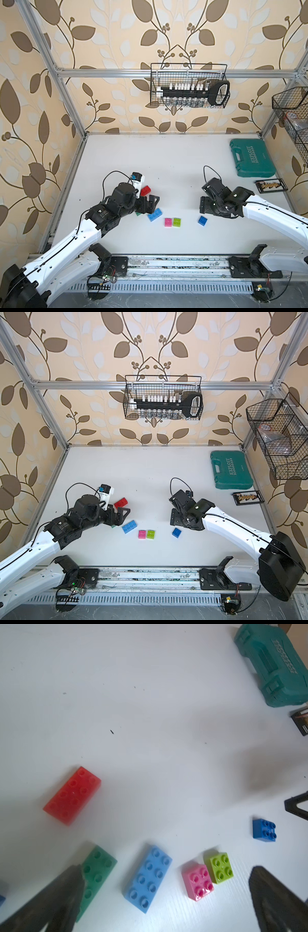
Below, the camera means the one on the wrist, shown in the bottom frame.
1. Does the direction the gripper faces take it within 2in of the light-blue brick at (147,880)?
No.
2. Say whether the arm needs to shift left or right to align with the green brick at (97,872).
In this image, the green brick at (97,872) sits on the gripper's left.
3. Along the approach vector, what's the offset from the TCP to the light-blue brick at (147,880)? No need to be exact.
Counting only the direction the gripper points, the light-blue brick at (147,880) is ahead of the jaw tips by 3in.
